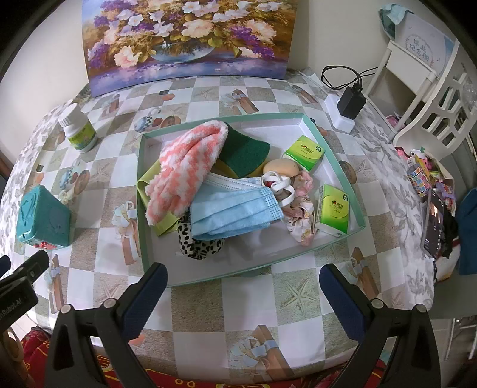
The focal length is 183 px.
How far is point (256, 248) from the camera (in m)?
0.218
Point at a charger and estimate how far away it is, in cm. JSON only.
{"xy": [350, 103], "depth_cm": 28.1}
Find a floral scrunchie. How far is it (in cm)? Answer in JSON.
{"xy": [301, 215], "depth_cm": 21.7}
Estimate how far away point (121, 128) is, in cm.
28.7
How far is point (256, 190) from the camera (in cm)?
17.7
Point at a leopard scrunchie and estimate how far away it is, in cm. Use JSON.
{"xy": [199, 244], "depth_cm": 17.7}
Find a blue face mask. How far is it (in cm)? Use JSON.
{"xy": [235, 212], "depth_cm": 16.6}
